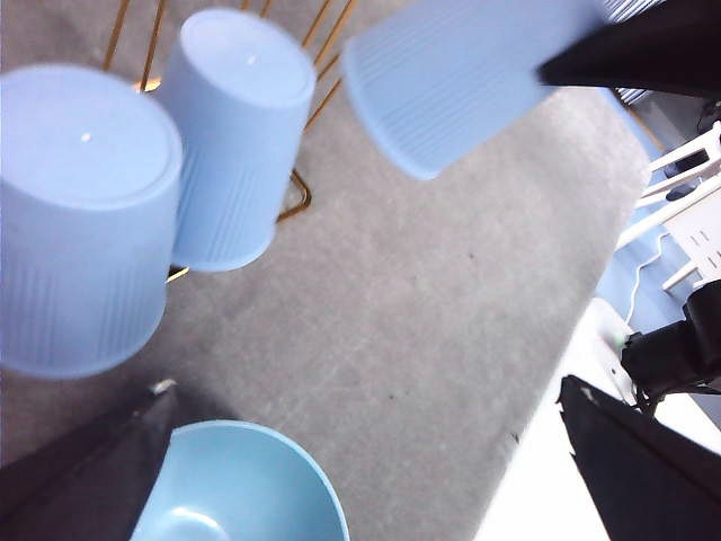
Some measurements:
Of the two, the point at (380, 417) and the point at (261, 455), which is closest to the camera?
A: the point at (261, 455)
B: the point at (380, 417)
A
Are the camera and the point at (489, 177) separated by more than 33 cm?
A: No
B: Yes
B
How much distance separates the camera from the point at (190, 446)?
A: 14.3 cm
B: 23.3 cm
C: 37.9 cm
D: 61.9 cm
B
